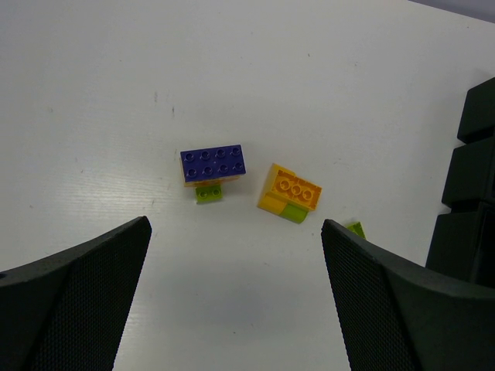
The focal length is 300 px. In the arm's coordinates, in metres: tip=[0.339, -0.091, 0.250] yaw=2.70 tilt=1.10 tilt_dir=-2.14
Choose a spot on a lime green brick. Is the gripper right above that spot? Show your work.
Lime green brick: pixel (209, 193)
Where the gripper would land: (194, 238)
Error right in the image ≈ 0.013 m
Error up in the image ≈ 0.053 m
Image right, in the arm's axes = (cos(yaw), sin(yaw)) = (cos(2.70), sin(2.70)) = (-0.904, 0.427)
Image up, in the arm's axes = (-sin(yaw), cos(yaw)) = (-0.427, -0.904)
Move = error right × image right + error up × image up = 0.013 × (-0.904, 0.427) + 0.053 × (-0.427, -0.904) = (-0.034, -0.042) m
Goal = tip + move = (0.339, -0.091) + (-0.034, -0.042) = (0.305, -0.133) m
Length of the move = √((-0.034)² + (-0.042)²) = 0.054 m
Lined up (within 0.02 m)? 0.054 ≥ 0.02, so no
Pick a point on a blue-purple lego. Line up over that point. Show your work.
Blue-purple lego: pixel (209, 164)
Where the gripper would land: (194, 238)
Error right in the image ≈ 0.003 m
Error up in the image ≈ 0.070 m
Image right, in the arm's axes = (cos(yaw), sin(yaw)) = (cos(2.70), sin(2.70)) = (-0.904, 0.427)
Image up, in the arm's axes = (-sin(yaw), cos(yaw)) = (-0.427, -0.904)
Move = error right × image right + error up × image up = 0.003 × (-0.904, 0.427) + 0.070 × (-0.427, -0.904) = (-0.033, -0.062) m
Goal = tip + move = (0.339, -0.091) + (-0.033, -0.062) = (0.306, -0.153) m
Length of the move = √((-0.033)² + (-0.062)²) = 0.070 m
Already lined up (within 0.02 m)? 0.070 ≥ 0.02, so no
